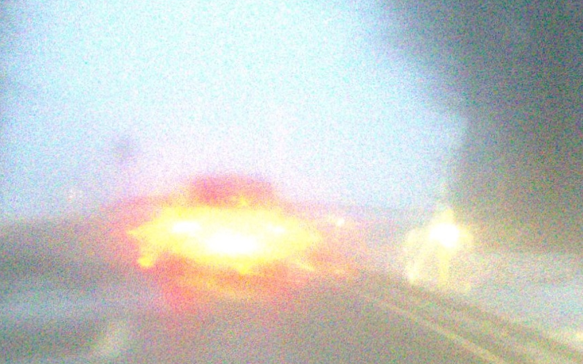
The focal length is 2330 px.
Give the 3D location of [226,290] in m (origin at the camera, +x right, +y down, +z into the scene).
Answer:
(-0.84, 1.38, 29.96)

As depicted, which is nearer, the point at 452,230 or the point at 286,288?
the point at 452,230

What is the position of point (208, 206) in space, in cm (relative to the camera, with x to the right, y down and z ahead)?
(-107, 31, 3017)

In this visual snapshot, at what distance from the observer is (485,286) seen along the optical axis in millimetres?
27790

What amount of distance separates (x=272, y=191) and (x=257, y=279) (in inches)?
46.0

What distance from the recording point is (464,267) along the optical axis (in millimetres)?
27801

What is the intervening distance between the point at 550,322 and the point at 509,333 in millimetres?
608

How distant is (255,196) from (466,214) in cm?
330

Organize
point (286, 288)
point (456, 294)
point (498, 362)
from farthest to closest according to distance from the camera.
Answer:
point (286, 288) > point (456, 294) > point (498, 362)

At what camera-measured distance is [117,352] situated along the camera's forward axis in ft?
61.1

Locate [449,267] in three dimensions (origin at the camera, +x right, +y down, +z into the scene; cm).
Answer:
(188, 102, 2776)

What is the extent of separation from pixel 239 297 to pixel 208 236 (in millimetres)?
883

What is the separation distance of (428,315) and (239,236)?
20.3 ft

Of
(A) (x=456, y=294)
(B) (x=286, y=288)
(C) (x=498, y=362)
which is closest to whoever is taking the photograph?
(C) (x=498, y=362)

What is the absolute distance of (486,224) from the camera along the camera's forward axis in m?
27.8

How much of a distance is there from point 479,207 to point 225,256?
149 inches

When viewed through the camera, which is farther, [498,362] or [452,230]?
[452,230]

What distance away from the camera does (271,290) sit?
98.5 feet

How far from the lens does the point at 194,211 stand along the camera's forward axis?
30.1 metres

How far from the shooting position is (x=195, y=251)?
98.6ft

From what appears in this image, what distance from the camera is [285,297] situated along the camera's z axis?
30.0 metres

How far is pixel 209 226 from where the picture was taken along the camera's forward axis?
30.1 metres
